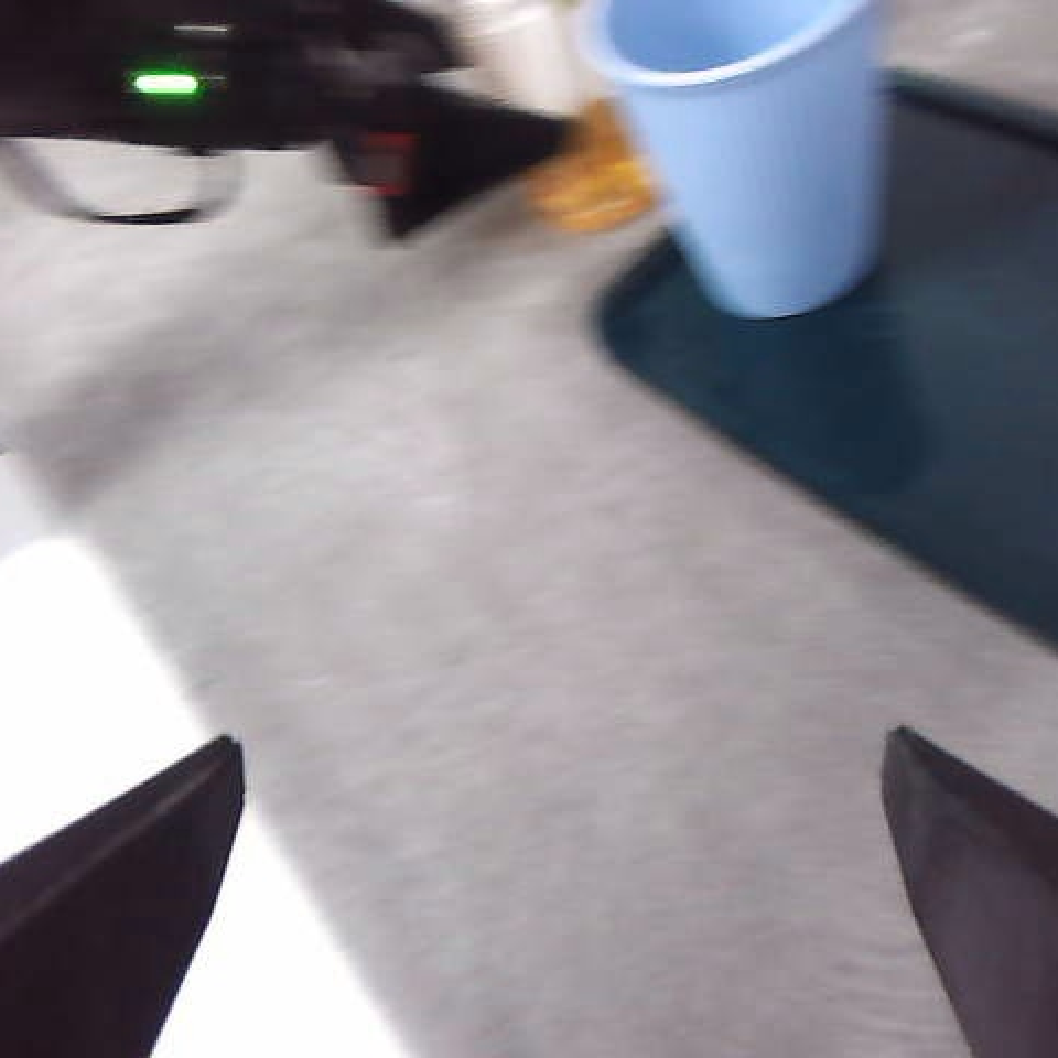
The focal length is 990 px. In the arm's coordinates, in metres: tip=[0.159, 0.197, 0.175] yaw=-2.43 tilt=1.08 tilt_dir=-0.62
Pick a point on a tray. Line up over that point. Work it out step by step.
Tray: at (953, 406)
Spot straight below the gripper: (821, 1021)
Error right in the picture ≈ 0.069 m
Error up in the picture ≈ 0.166 m
Picture right, in the arm's axes = (cos(yaw), sin(yaw)) = (cos(-2.43), sin(-2.43)) = (-0.757, -0.653)
Picture up, in the arm's axes = (-sin(yaw), cos(yaw)) = (0.653, -0.757)
Move = error right × picture right + error up × picture up = 0.069 × (-0.757, -0.653) + 0.166 × (0.653, -0.757) = (0.056, -0.171) m
Goal = tip + move = (0.159, 0.197) + (0.056, -0.171) = (0.215, 0.026) m
Distance to move = √(0.056² + (-0.171)²) = 0.180 m
Lined up before moving (within 0.02 m)? 0.180 ≥ 0.02, so no
